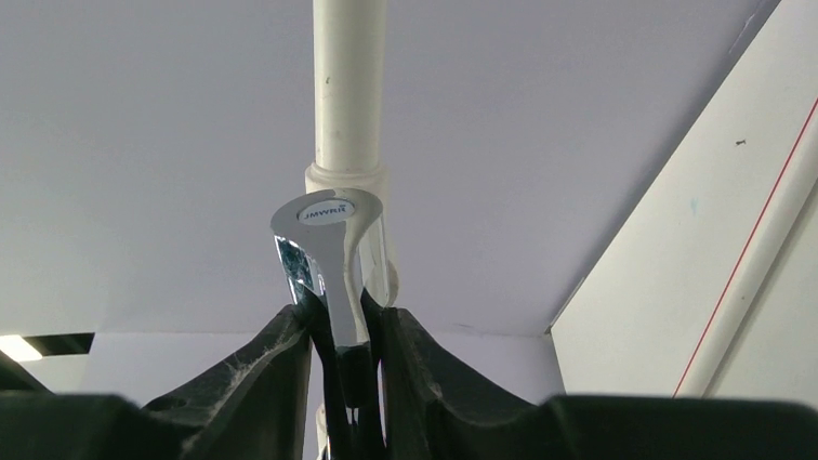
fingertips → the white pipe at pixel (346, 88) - 8.6 centimeters.
